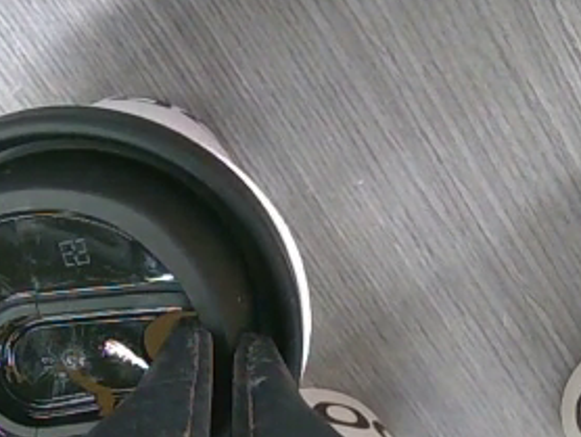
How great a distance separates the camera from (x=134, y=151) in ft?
0.471

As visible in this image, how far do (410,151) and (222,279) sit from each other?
5.62 inches

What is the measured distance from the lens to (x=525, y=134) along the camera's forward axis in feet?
0.887

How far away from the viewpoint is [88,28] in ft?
0.814

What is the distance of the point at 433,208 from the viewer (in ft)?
0.902

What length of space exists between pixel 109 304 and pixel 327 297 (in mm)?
148

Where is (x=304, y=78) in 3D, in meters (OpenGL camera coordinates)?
(0.004, 0.044, -0.259)

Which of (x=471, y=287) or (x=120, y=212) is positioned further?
(x=471, y=287)

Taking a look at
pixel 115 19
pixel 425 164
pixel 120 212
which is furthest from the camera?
pixel 425 164

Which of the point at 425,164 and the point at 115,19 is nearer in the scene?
the point at 115,19

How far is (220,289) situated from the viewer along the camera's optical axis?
0.448 feet

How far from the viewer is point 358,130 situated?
265mm

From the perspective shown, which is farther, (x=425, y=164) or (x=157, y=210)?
(x=425, y=164)

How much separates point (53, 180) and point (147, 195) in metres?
0.016

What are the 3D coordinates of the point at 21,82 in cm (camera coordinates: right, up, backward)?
(-8.4, 4.2, -25.1)

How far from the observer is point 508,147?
0.889ft

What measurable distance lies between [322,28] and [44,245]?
5.61 inches

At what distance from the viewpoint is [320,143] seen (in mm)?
265

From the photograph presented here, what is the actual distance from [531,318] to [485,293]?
2.0 cm

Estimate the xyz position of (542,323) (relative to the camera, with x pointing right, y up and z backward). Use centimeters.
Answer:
(8.8, -3.7, -29.1)

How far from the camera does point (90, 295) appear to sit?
139 mm

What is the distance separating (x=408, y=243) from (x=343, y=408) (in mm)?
60

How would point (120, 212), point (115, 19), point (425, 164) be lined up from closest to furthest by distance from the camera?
point (120, 212) → point (115, 19) → point (425, 164)
